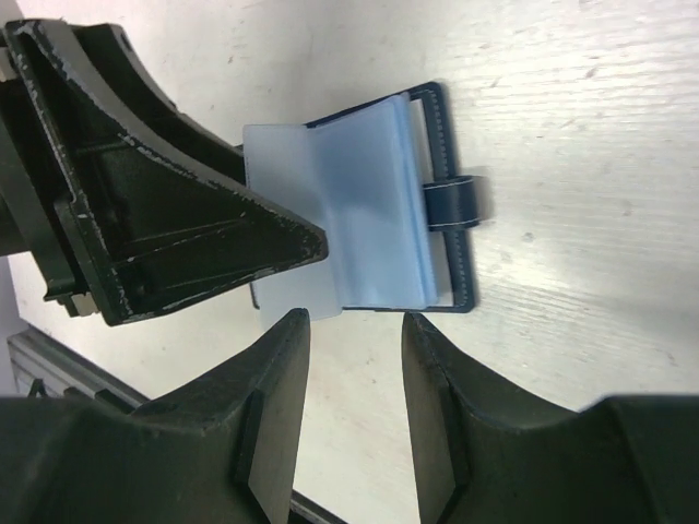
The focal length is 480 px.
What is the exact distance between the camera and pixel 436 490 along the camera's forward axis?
3.18 inches

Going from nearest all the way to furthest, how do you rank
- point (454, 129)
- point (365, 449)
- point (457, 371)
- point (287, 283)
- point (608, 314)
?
point (457, 371), point (608, 314), point (454, 129), point (287, 283), point (365, 449)

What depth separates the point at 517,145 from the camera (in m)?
0.19

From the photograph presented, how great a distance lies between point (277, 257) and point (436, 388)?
12.2cm

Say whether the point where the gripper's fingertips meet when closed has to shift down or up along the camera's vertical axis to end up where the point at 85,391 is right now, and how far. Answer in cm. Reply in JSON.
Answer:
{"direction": "down", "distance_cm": 12.9}

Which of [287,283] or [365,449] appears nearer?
[287,283]

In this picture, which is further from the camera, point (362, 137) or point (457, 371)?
point (362, 137)

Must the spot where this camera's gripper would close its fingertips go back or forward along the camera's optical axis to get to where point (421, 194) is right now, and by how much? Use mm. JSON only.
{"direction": "forward", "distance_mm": 61}

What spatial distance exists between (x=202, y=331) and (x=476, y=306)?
233 millimetres

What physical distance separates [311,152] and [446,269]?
0.293 feet

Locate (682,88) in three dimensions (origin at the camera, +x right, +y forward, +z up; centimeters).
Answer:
(11.1, 15.3, 5.8)

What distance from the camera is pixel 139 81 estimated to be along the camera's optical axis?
0.656 feet

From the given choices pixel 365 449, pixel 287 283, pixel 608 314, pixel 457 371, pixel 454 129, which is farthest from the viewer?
pixel 365 449

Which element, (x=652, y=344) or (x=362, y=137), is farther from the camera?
(x=362, y=137)

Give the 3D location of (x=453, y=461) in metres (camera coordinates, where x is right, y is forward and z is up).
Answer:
(0.015, 0.066, -0.028)

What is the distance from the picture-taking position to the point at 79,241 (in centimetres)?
16.0

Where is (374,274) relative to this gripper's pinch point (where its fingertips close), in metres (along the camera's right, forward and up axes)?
(0.011, 0.089, 0.012)

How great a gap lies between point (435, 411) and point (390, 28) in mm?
189

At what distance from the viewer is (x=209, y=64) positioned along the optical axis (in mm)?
298

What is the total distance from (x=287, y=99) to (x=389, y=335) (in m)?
0.14

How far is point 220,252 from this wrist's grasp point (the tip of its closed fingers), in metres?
0.07

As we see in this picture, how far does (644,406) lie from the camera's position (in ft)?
0.11

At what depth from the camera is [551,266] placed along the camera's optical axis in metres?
0.19

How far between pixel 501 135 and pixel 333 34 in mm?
102

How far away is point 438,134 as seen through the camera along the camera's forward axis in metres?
0.21

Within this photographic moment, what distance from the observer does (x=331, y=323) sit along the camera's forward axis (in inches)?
11.02

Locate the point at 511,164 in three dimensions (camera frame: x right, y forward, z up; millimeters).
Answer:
(68, 194, 41)
